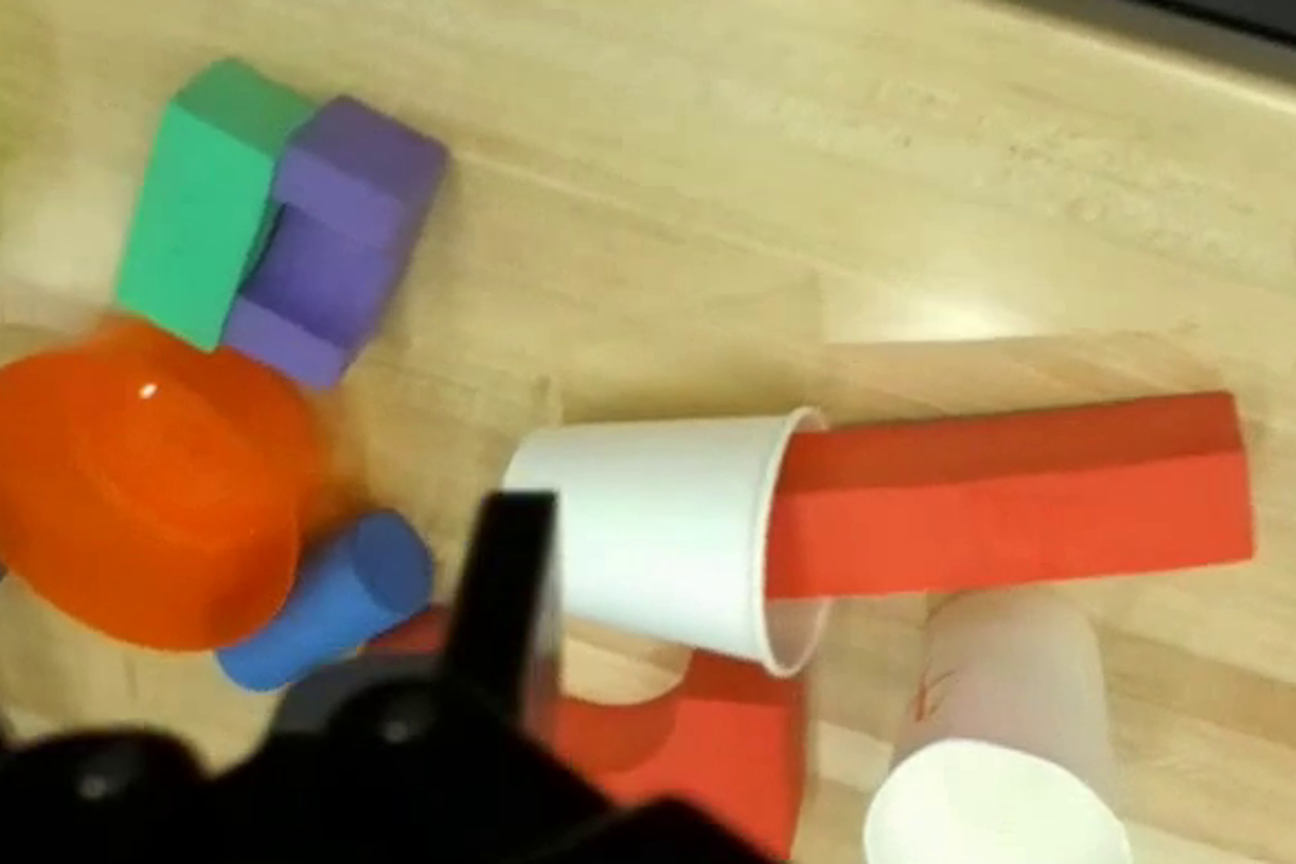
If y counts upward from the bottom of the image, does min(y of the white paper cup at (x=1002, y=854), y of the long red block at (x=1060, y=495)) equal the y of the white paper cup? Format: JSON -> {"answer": "yes"}
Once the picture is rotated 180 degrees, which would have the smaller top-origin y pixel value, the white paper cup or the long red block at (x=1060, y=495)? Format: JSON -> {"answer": "the white paper cup"}
